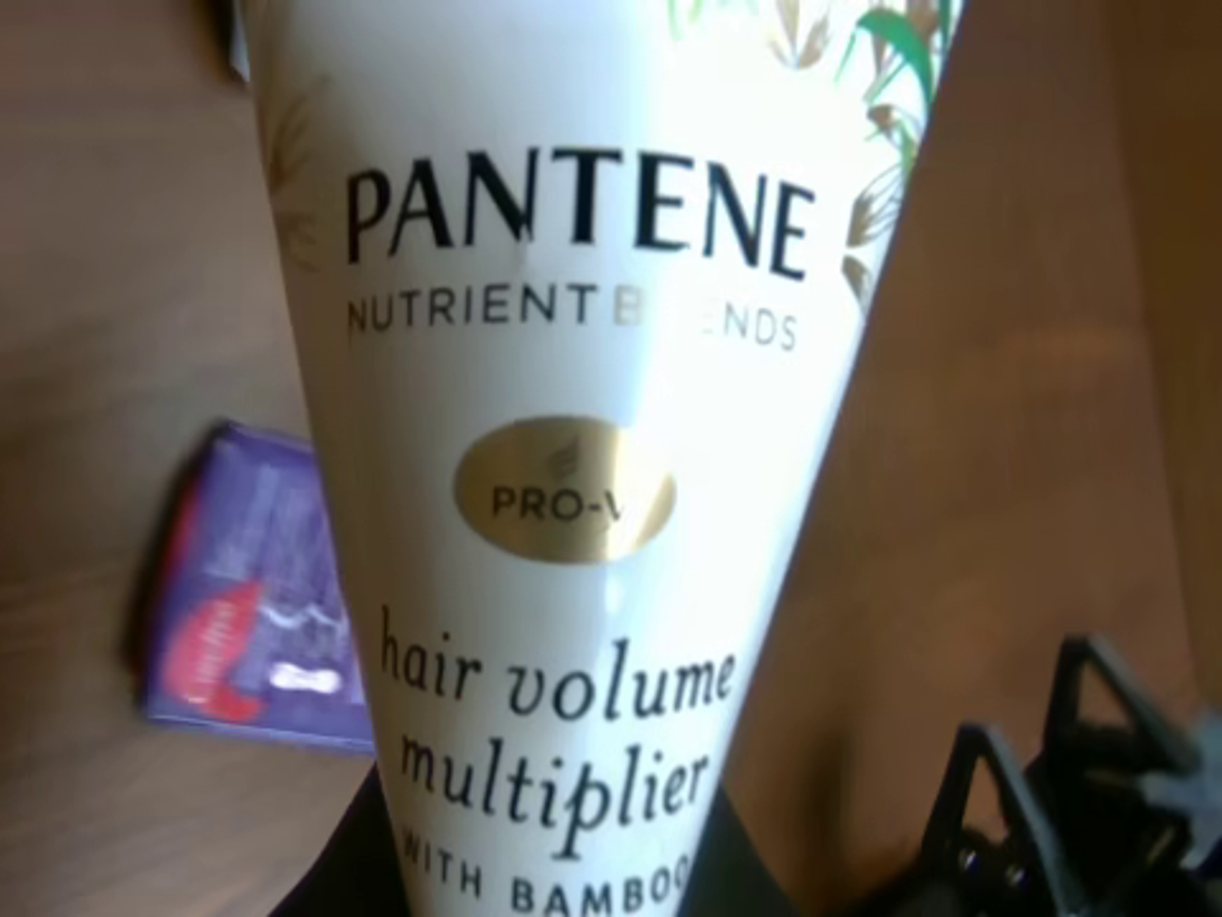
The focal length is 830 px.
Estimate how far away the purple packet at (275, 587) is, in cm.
35.1
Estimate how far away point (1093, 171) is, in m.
0.785
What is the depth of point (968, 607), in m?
0.670
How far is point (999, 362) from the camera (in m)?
0.701
